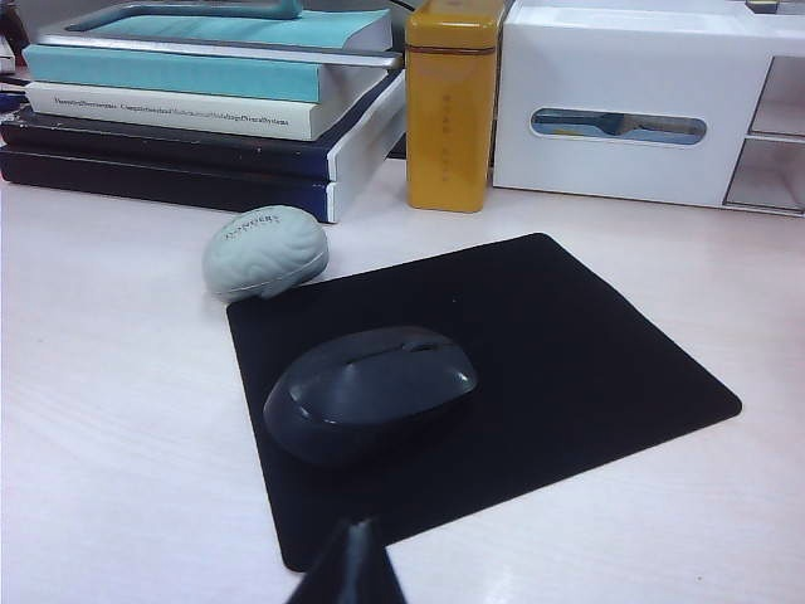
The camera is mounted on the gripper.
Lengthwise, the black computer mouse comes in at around 95 mm.
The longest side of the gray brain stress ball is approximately 73 mm.
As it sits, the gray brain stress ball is 51 mm tall.
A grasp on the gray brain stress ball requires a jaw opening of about 50 mm.
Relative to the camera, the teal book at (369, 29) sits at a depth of 501 mm.
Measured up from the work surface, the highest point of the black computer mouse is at 34 mm.
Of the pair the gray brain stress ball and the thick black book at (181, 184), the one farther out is the thick black book.
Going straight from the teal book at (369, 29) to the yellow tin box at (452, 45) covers 163 mm.
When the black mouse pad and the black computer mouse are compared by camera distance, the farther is the black mouse pad.
